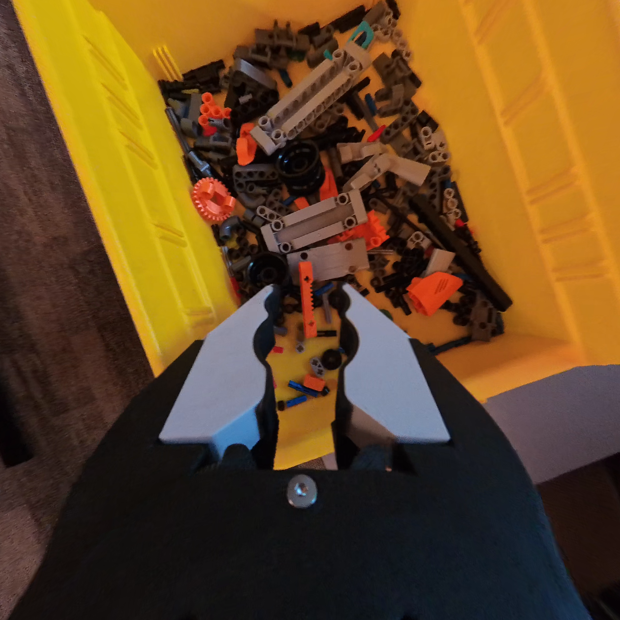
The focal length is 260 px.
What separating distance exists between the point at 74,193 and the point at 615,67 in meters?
1.25

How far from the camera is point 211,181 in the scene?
182 millimetres

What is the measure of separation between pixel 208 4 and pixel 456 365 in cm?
27.6

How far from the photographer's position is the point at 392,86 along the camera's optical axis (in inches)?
7.06

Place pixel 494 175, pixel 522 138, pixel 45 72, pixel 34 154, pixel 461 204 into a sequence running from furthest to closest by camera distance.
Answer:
pixel 34 154 > pixel 461 204 > pixel 494 175 > pixel 522 138 > pixel 45 72

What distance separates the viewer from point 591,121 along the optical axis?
0.373 ft

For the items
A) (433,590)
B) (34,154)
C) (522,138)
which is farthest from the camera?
(34,154)

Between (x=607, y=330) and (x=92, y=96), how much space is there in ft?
0.90

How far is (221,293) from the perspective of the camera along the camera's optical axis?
0.17 m

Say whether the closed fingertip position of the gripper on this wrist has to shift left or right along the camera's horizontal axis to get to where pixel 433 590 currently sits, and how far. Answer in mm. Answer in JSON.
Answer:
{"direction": "right", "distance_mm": 19}

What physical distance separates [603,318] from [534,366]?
0.04 meters

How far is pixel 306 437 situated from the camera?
158mm

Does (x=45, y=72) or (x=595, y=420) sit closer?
(x=45, y=72)

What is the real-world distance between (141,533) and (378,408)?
0.06 m

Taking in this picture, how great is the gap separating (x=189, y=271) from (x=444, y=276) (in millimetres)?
169

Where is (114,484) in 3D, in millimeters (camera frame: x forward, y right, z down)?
(55, -41, 37)

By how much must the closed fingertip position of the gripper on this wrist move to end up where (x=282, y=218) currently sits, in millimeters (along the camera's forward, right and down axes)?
(31, -19, -50)

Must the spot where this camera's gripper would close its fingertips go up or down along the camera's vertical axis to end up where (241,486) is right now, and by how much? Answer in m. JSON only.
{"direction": "down", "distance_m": 0.049}

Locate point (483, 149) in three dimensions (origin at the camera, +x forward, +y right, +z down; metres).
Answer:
(0.164, 0.110, -0.101)

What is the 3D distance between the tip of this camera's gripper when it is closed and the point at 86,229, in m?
1.10

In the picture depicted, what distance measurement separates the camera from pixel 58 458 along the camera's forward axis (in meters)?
0.93

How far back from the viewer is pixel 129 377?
3.011ft

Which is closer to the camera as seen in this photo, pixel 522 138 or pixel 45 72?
pixel 45 72

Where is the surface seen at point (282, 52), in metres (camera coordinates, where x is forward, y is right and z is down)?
(0.189, -0.020, -0.187)

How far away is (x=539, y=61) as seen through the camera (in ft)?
0.40

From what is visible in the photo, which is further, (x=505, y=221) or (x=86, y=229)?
(x=86, y=229)

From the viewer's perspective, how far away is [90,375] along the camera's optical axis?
0.91 metres
